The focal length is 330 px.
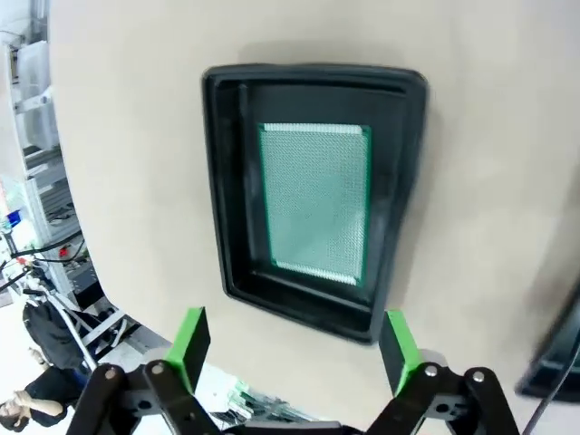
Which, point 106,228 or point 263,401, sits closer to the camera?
point 106,228

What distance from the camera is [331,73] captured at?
157 millimetres

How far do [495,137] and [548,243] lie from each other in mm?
78

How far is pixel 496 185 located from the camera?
0.163m

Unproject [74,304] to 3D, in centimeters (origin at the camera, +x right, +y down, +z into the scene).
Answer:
(-171.6, 62.8, 214.2)

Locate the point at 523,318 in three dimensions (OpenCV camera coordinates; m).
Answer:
(0.171, 0.067, 0.186)

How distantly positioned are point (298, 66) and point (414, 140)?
73 mm

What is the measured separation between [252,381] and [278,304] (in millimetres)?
202

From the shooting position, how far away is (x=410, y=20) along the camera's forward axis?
14.5 cm

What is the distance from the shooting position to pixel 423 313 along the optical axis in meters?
0.227

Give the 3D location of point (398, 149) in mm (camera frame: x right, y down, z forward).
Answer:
(65, -46, 183)

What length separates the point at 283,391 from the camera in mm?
373

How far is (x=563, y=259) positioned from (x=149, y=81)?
35.6 cm

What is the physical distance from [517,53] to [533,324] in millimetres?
186

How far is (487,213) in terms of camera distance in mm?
173

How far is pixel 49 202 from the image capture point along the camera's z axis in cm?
157.9

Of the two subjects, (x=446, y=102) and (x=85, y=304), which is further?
(x=85, y=304)

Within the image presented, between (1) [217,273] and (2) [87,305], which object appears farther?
(2) [87,305]

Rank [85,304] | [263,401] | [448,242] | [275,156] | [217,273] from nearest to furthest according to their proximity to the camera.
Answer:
[448,242], [275,156], [217,273], [263,401], [85,304]

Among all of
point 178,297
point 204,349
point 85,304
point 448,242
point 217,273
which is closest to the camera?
point 204,349

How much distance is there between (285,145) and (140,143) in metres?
0.167

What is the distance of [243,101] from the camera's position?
0.716 ft

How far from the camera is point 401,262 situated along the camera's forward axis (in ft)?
0.717
